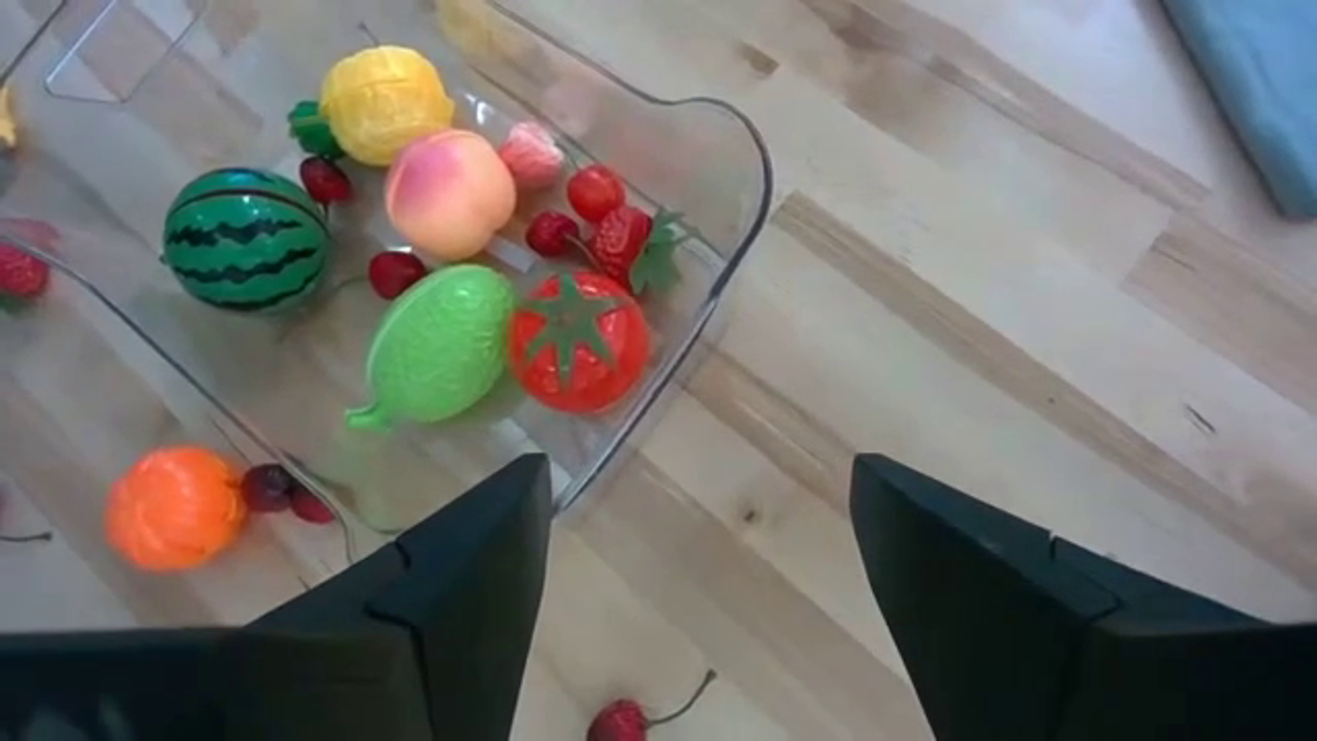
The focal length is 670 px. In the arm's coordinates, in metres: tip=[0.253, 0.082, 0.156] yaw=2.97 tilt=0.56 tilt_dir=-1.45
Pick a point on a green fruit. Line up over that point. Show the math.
Green fruit: at (437, 361)
Spot straight below the gripper: (759, 485)
Error right in the picture ≈ -0.118 m
Error up in the picture ≈ 0.047 m
Picture right, in the arm's axes = (cos(yaw), sin(yaw)) = (cos(2.97), sin(2.97)) = (-0.985, 0.171)
Picture up, in the arm's axes = (-sin(yaw), cos(yaw)) = (-0.171, -0.985)
Move = error right × picture right + error up × picture up = -0.118 × (-0.985, 0.171) + 0.047 × (-0.171, -0.985) = (0.108, -0.066) m
New position = tip + move = (0.253, 0.082) + (0.108, -0.066) = (0.361, 0.016) m
Distance to move = √(0.108² + (-0.066)²) = 0.127 m
Lined up before moving (within 0.02 m)? 0.127 ≥ 0.02, so no
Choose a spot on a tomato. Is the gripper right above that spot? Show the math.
Tomato: at (579, 320)
Spot straight below the gripper: (759, 485)
Error right in the picture ≈ -0.061 m
Error up in the picture ≈ 0.059 m
Picture right, in the arm's axes = (cos(yaw), sin(yaw)) = (cos(2.97), sin(2.97)) = (-0.985, 0.171)
Picture up, in the arm's axes = (-sin(yaw), cos(yaw)) = (-0.171, -0.985)
Move = error right × picture right + error up × picture up = -0.061 × (-0.985, 0.171) + 0.059 × (-0.171, -0.985) = (0.050, -0.069) m
New position = tip + move = (0.253, 0.082) + (0.050, -0.069) = (0.303, 0.013) m
Distance to move = √(0.050² + (-0.069)²) = 0.085 m
Lined up (within 0.02 m)? 0.085 ≥ 0.02, so no
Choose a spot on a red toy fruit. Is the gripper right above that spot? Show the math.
Red toy fruit: at (597, 192)
Spot straight below the gripper: (759, 485)
Error right in the picture ≈ -0.063 m
Error up in the picture ≈ 0.122 m
Picture right, in the arm's axes = (cos(yaw), sin(yaw)) = (cos(2.97), sin(2.97)) = (-0.985, 0.171)
Picture up, in the arm's axes = (-sin(yaw), cos(yaw)) = (-0.171, -0.985)
Move = error right × picture right + error up × picture up = -0.063 × (-0.985, 0.171) + 0.122 × (-0.171, -0.985) = (0.041, -0.131) m
New position = tip + move = (0.253, 0.082) + (0.041, -0.131) = (0.294, -0.049) m
Distance to move = √(0.041² + (-0.131)²) = 0.137 m
Lined up (within 0.02 m)? 0.137 ≥ 0.02, so no
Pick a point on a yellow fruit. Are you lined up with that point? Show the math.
Yellow fruit: at (385, 103)
Spot straight below the gripper: (759, 485)
Error right in the picture ≈ -0.149 m
Error up in the picture ≈ 0.159 m
Picture right, in the arm's axes = (cos(yaw), sin(yaw)) = (cos(2.97), sin(2.97)) = (-0.985, 0.171)
Picture up, in the arm's axes = (-sin(yaw), cos(yaw)) = (-0.171, -0.985)
Move = error right × picture right + error up × picture up = -0.149 × (-0.985, 0.171) + 0.159 × (-0.171, -0.985) = (0.120, -0.182) m
New position = tip + move = (0.253, 0.082) + (0.120, -0.182) = (0.373, -0.100) m
Distance to move = √(0.120² + (-0.182)²) = 0.218 m
Lined up (within 0.02 m)? 0.218 ≥ 0.02, so no
